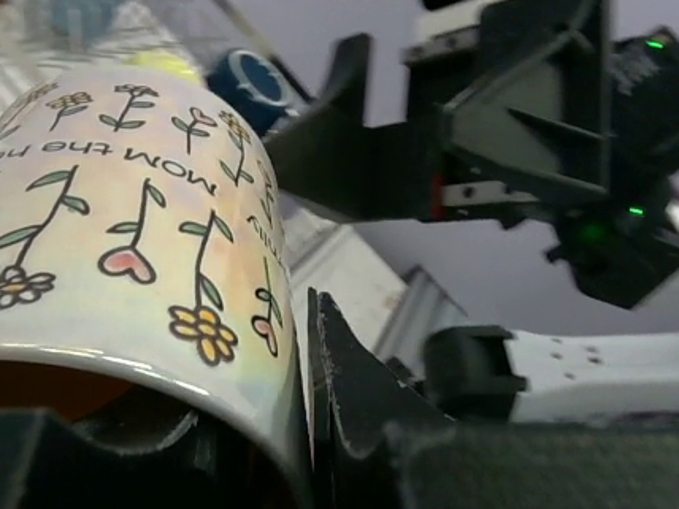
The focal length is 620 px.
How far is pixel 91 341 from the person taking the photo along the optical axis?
0.243 ft

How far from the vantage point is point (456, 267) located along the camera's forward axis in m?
0.81

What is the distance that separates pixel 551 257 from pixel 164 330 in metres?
0.35

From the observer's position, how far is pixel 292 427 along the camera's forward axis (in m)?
0.09

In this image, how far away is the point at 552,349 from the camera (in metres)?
0.52

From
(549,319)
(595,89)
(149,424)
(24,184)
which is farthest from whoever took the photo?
(549,319)

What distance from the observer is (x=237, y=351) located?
8.9 cm

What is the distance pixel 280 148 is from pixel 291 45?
21.02 inches

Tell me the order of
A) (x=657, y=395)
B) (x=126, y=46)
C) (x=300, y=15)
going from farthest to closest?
(x=300, y=15)
(x=126, y=46)
(x=657, y=395)

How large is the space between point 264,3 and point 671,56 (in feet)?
1.81

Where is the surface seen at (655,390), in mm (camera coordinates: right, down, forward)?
(245, 106, 491)

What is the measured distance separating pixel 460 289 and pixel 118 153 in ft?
2.43

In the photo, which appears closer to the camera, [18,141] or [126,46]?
[18,141]

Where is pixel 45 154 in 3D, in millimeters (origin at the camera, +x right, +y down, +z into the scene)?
(-53, -18, 109)

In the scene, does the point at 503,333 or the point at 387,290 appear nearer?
the point at 503,333

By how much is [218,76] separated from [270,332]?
1.697 ft

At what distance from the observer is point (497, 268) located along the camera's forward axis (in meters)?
0.80

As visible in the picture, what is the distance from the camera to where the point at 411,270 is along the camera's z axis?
0.83 meters

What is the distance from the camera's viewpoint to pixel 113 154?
11.1 cm

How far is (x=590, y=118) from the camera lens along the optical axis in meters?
0.24

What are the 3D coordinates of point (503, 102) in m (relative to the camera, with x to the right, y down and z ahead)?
(0.057, -0.053, 0.218)

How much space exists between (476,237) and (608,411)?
32.2cm

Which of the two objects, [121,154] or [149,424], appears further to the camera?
[121,154]
